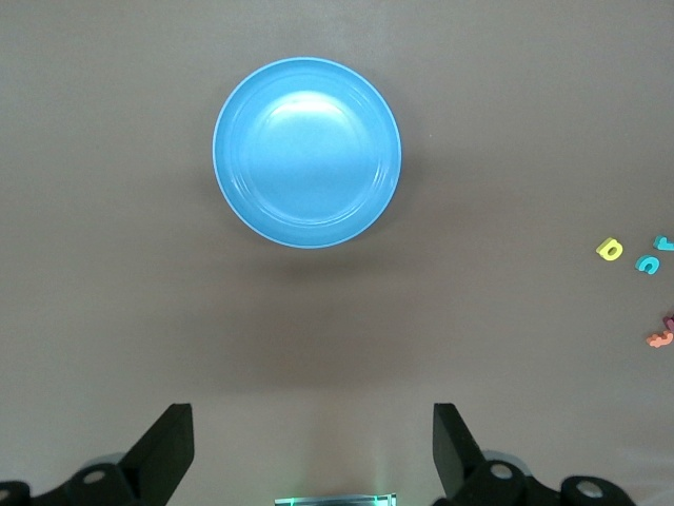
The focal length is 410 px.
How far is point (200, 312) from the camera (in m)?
0.515
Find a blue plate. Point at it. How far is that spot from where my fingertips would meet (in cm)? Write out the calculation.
Where the fingertips would meet: at (314, 412), depth: about 16.4 cm
Blue plate: at (308, 137), depth: about 43.9 cm
Ahead = object depth - fingertip depth = 43.9 - 16.4 = 27.5 cm
Right of the fingertips: about -2.4 cm
Down from the fingertips: about -19.1 cm
Total distance = sqrt(ahead^2 + right^2 + down^2) = sqrt(27.5^2 + (-2.4)^2 + (-19.1)^2) = 33.6 cm
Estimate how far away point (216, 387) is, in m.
0.559
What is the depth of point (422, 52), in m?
0.416
